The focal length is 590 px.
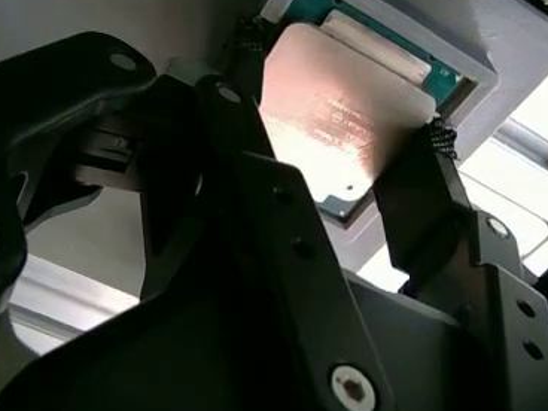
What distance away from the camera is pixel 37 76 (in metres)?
0.093

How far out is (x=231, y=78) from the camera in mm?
118

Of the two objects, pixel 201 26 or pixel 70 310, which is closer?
pixel 201 26

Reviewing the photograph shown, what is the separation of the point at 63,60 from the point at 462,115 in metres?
0.095

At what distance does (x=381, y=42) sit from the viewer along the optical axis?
5.21 inches

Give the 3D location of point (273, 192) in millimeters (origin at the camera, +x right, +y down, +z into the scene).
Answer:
(0, -2, 87)

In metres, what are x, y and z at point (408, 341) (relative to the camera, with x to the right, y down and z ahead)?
(0.019, 0.019, 0.084)

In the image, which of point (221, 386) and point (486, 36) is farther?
point (486, 36)

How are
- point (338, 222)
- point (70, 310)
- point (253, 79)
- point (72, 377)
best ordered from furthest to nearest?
point (70, 310) > point (338, 222) > point (253, 79) > point (72, 377)

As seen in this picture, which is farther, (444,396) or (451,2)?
(451,2)

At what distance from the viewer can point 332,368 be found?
0.066 metres

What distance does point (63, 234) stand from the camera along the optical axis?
0.195 metres

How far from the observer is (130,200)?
18.4 centimetres

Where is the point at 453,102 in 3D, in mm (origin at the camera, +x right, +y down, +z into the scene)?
(45, -26, 144)

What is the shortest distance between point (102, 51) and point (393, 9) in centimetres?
6.5

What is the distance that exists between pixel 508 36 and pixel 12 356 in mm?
130

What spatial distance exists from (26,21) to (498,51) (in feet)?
0.395

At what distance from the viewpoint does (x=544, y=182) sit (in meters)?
0.181

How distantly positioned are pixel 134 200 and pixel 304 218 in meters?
0.109

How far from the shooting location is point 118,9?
144 millimetres

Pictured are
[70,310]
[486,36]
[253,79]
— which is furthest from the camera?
[70,310]

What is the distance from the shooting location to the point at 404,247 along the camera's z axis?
13.7 cm

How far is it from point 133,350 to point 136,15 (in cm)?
10.3
